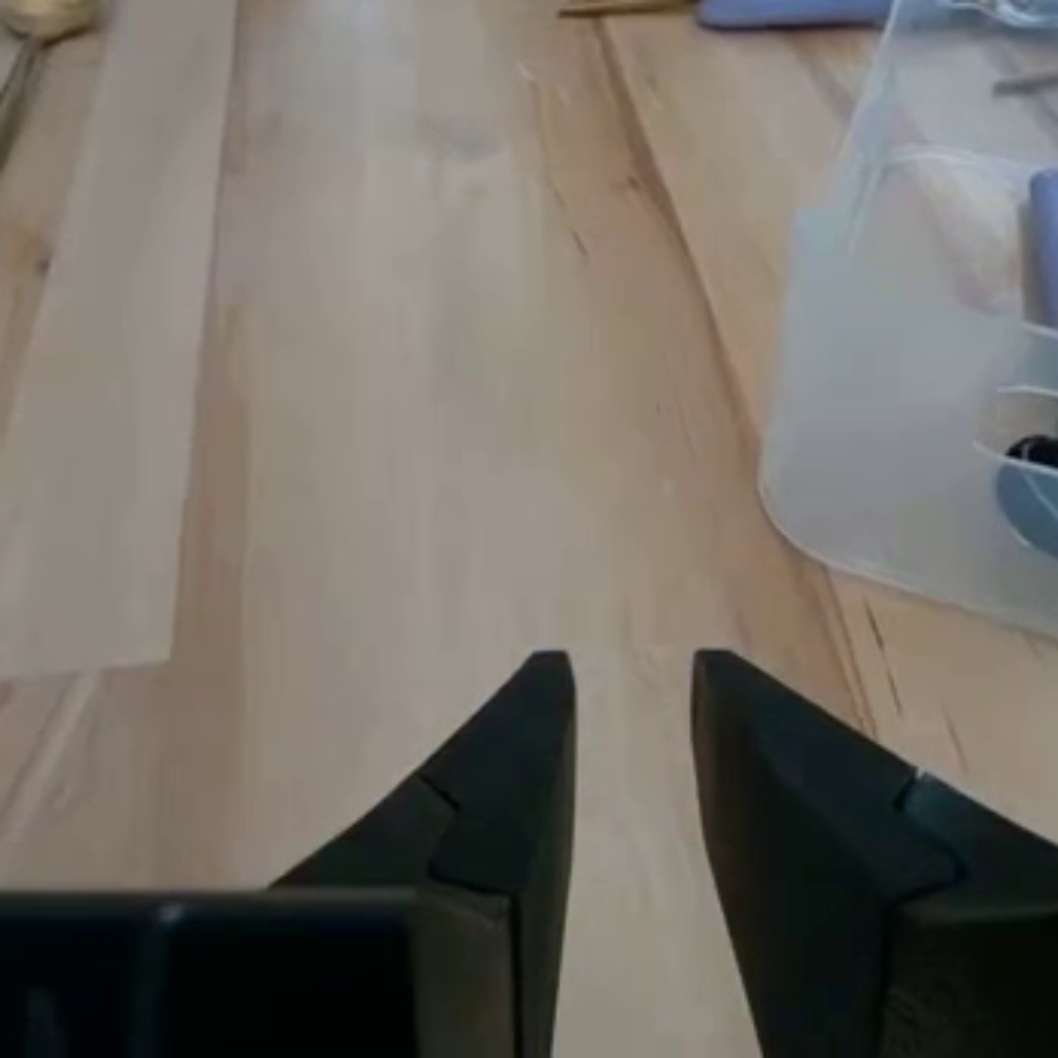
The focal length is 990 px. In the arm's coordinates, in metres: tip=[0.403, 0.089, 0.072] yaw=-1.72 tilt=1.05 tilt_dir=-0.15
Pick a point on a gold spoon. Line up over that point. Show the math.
Gold spoon: pixel (44, 13)
Where the gripper would land: (613, 925)
Error right in the image: about -0.196 m
Error up in the image: about 0.309 m
Image right, in the arm's axes = (cos(yaw), sin(yaw)) = (cos(-1.72), sin(-1.72)) = (-0.149, -0.989)
Image up, in the arm's axes = (-sin(yaw), cos(yaw)) = (0.989, -0.149)
Move = error right * image right + error up * image up = -0.196 * (-0.149, -0.989) + 0.309 * (0.989, -0.149) = (0.335, 0.148) m
Goal = tip + move = (0.403, 0.089) + (0.335, 0.148) = (0.738, 0.237) m
Length of the move = sqrt(0.335^2 + 0.148^2) = 0.366 m
Already lined up (within 0.02 m)? 0.366 >= 0.02, so no
